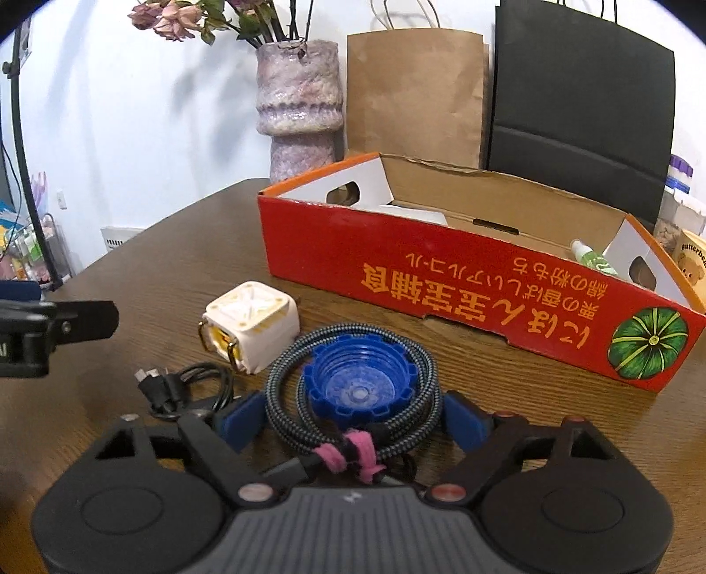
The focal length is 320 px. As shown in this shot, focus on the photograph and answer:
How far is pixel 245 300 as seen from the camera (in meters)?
0.183

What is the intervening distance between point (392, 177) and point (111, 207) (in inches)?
38.26

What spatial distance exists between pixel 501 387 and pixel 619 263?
0.244m

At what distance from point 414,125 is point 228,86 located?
40.7 cm

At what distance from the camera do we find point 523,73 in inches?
10.56

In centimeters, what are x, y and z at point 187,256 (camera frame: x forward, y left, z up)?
(30.9, 17.5, 6.6)

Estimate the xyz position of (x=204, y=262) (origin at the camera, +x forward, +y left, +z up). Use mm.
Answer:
(296, 146, 55)

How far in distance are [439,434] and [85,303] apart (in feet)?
0.563

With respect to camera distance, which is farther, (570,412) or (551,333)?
(551,333)

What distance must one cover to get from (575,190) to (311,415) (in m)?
0.406

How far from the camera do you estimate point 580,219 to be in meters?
0.306

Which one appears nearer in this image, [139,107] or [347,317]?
[347,317]

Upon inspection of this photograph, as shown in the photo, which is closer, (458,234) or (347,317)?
(458,234)

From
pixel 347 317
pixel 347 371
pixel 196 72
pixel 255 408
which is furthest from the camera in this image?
pixel 196 72

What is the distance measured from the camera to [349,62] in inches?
15.32

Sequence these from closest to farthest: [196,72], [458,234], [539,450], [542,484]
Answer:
[542,484], [539,450], [458,234], [196,72]

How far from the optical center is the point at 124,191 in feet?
2.501

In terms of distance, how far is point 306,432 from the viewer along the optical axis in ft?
0.401

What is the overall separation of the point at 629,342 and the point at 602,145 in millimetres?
293

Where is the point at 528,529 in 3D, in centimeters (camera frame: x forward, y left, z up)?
(4.1, -3.0, -3.6)

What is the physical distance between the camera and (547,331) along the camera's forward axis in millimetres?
178

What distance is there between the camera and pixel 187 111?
1.836 feet

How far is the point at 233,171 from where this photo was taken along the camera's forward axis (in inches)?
24.38
